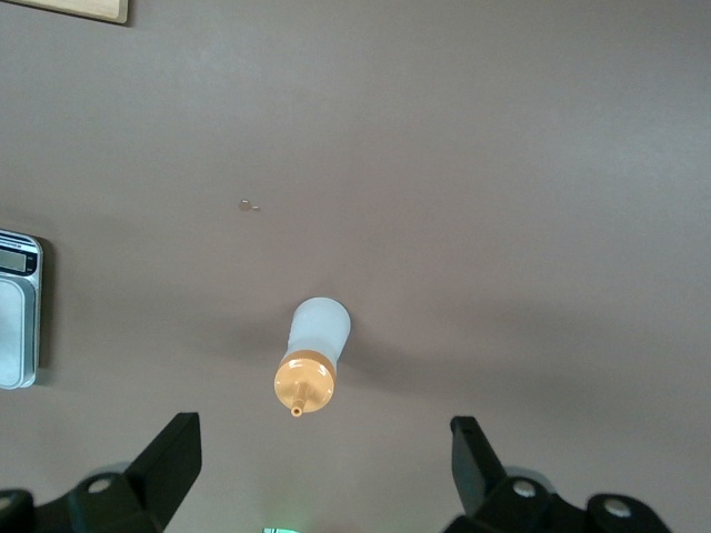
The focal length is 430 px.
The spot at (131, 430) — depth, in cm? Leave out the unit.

58.5

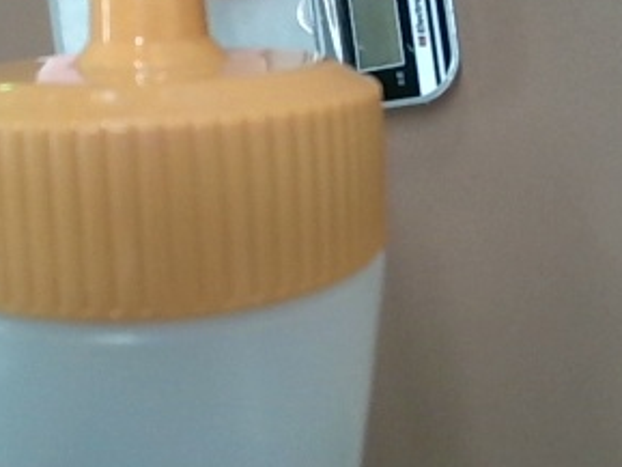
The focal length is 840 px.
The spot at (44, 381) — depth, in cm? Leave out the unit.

7.4

